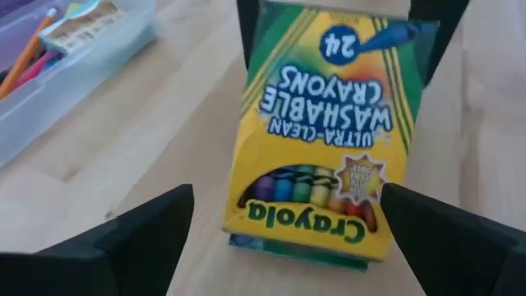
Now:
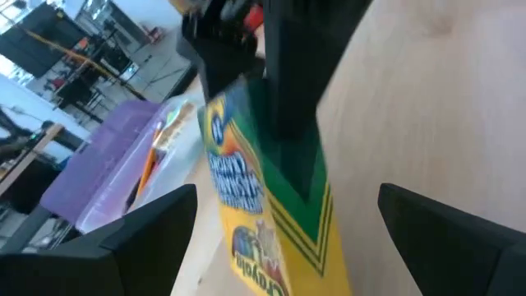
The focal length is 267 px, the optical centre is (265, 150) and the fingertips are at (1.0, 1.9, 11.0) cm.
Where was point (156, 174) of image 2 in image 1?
[54, 70]
